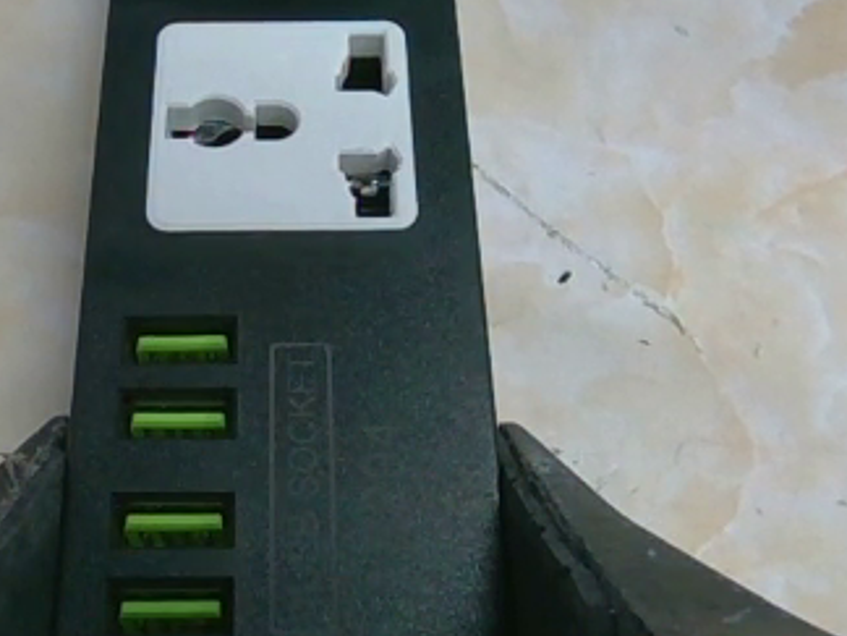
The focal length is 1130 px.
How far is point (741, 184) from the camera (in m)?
0.192
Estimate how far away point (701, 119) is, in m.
0.198
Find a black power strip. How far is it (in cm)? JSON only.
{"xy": [281, 532], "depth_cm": 12.1}
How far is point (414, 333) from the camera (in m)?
0.132
